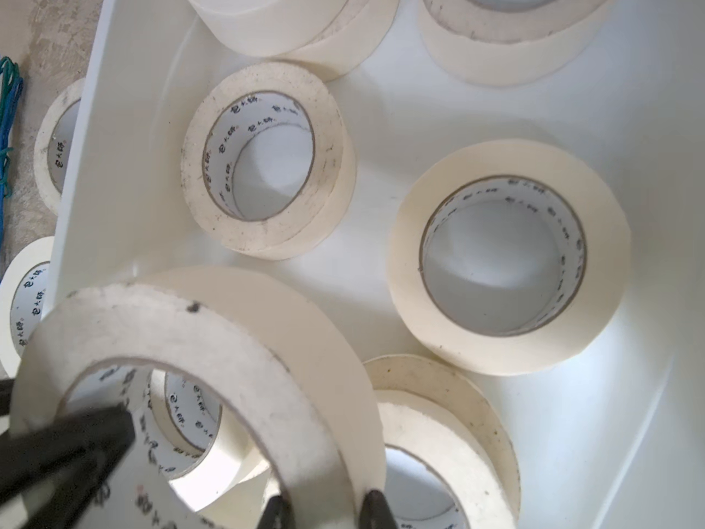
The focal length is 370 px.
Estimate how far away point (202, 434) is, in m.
0.255
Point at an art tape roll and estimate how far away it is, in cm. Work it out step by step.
Location: (273, 94)
Edge pixels: (186, 200), (345, 128)
Span in pixels = √((345 − 186)² + (200 − 128)²) = 175 px
Real span ≈ 11.5 cm
Distance from the camera = focal length × real span ÷ span in pixels = 370 × 11.5 ÷ 175 = 24.3 cm
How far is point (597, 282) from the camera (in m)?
0.180
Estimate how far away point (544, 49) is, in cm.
20.2
